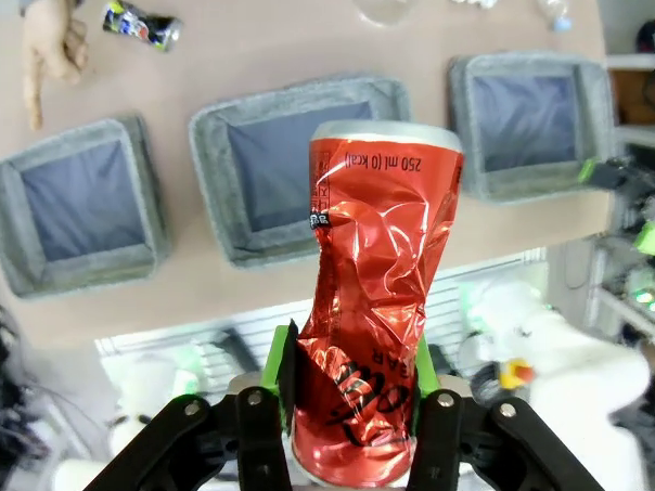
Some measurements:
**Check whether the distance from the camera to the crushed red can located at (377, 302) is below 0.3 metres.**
yes

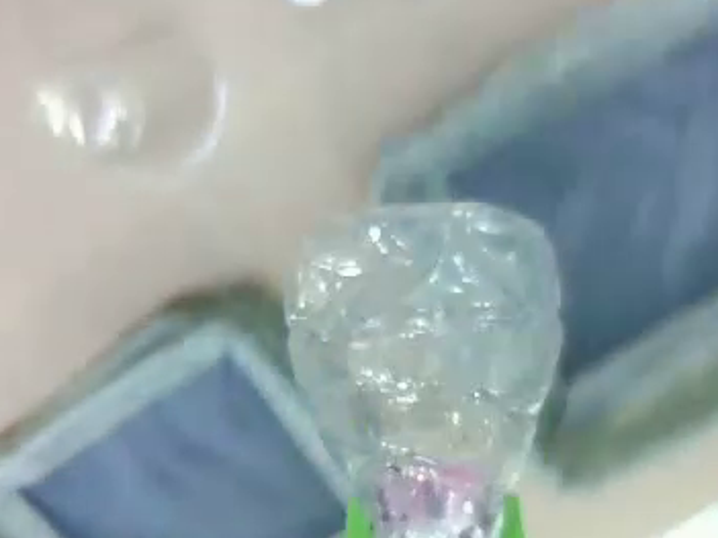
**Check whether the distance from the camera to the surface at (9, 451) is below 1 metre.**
yes

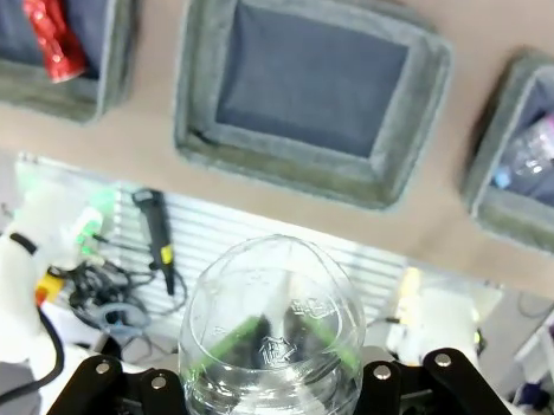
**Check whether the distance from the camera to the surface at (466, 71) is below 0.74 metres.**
yes

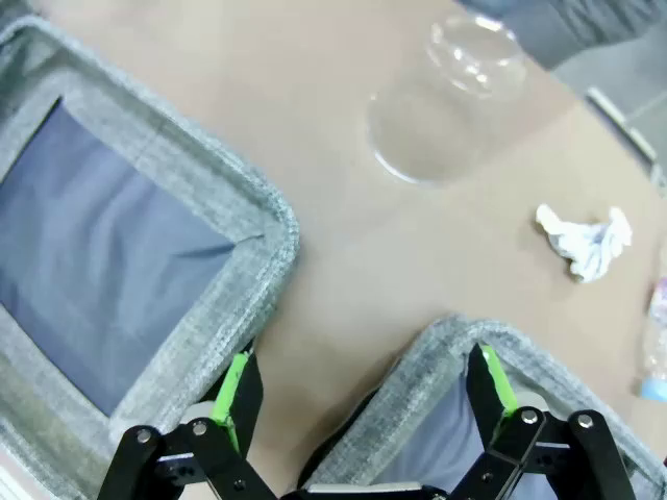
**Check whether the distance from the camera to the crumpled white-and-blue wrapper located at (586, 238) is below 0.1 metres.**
no

